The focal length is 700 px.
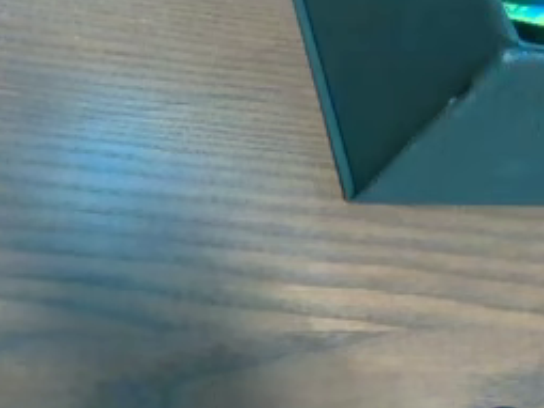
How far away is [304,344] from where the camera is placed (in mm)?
208

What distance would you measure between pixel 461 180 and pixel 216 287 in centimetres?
9.0

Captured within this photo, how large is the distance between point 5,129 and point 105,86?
0.123ft

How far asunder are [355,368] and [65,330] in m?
0.086

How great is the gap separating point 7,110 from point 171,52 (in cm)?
6.3

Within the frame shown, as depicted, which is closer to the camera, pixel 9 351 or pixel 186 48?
pixel 9 351

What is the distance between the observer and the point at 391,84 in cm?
22.8

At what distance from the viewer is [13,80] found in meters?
0.211

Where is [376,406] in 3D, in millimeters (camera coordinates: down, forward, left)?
(58, 207, -29)

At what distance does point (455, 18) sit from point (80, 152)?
0.115 m

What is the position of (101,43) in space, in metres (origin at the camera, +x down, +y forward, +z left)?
(-0.055, 0.232, 0.059)

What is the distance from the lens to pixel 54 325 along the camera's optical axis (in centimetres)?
18.1

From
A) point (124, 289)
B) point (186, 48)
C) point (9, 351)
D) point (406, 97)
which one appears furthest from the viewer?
point (186, 48)

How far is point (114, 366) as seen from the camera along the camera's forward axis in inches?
7.19

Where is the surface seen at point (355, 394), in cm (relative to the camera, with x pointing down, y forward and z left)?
(5.4, 20.7, -2.3)

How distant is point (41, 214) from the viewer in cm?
19.4

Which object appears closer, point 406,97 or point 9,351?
point 9,351

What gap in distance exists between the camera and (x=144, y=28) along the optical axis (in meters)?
0.242

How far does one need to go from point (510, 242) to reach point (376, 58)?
0.081 metres

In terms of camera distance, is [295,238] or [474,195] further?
[474,195]

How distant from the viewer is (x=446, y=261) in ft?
0.797

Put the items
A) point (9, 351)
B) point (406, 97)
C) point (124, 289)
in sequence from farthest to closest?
point (406, 97) → point (124, 289) → point (9, 351)

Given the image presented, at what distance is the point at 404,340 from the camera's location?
0.222m
